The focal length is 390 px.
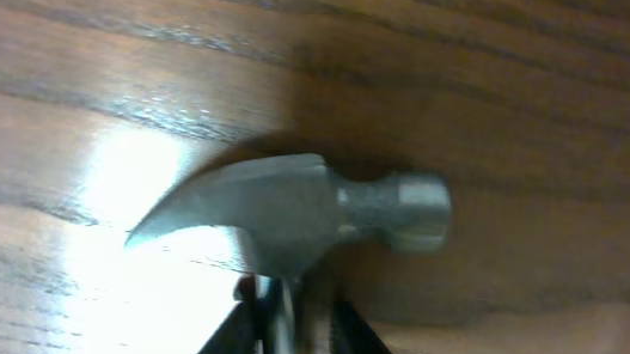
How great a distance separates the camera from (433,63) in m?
0.078

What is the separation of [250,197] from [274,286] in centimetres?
2.2

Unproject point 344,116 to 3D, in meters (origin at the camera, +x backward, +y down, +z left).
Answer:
(-0.080, -0.012, -0.006)

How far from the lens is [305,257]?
84 millimetres

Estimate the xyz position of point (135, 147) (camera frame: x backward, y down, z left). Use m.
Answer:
(-0.081, -0.006, 0.038)

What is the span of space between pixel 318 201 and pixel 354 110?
20 millimetres

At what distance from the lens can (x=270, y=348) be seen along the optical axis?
91mm

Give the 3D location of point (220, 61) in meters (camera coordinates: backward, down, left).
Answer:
(-0.076, -0.023, 0.019)

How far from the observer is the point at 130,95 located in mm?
78

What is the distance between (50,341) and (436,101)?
4.42 inches

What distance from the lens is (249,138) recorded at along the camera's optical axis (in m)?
0.081

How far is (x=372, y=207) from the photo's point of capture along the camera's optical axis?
3.17 inches

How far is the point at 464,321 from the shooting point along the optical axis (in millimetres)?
97

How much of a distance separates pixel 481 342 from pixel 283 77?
0.268ft

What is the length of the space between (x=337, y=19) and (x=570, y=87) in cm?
4.8

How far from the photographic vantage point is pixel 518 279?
0.094 m

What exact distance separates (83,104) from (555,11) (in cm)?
9.4

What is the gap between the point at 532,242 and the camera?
0.091m
